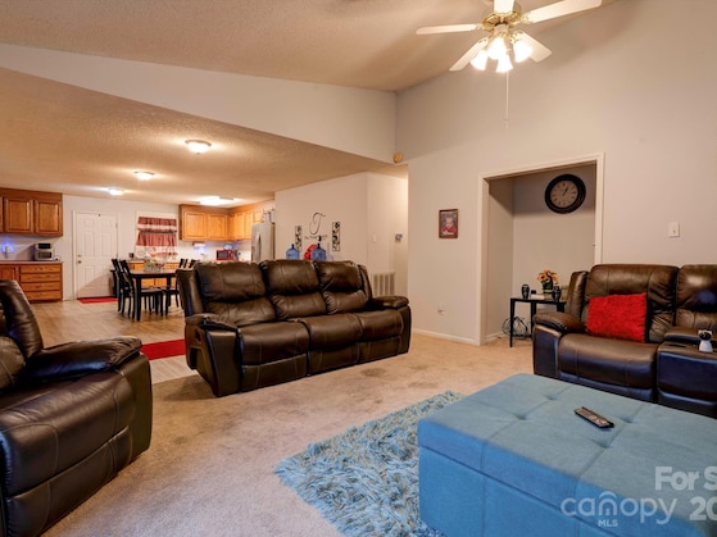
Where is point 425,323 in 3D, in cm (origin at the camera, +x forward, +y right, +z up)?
(515, 91, -74)

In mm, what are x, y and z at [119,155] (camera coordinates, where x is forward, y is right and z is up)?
(5376, -3212, 1527)

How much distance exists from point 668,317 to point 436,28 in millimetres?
2755

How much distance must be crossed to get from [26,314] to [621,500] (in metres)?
2.63

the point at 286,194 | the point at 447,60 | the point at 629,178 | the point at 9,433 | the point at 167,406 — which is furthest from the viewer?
the point at 286,194

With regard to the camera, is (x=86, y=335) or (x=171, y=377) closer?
(x=171, y=377)

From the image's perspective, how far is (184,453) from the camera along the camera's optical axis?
7.00 feet

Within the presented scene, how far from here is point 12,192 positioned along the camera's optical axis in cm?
822

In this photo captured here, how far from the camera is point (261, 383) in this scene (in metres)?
3.08

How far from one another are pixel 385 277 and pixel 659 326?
12.7 feet

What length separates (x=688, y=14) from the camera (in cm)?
301

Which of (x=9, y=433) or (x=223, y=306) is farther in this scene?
(x=223, y=306)

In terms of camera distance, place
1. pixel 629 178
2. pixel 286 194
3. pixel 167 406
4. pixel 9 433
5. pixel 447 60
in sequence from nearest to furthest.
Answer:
pixel 9 433 → pixel 167 406 → pixel 629 178 → pixel 447 60 → pixel 286 194

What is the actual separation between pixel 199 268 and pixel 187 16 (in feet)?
6.46

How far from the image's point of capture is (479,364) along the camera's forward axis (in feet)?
12.1

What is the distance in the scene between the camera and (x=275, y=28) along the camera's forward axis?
3.26 metres

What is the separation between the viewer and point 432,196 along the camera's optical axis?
5.04 m

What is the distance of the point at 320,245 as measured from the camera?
6.85m

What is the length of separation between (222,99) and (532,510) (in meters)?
4.25

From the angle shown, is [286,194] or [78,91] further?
[286,194]

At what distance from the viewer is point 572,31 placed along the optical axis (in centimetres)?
368

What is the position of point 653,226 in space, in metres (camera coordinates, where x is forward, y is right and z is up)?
(3.25, 2.59, 0.37)

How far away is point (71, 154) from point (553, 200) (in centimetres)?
635
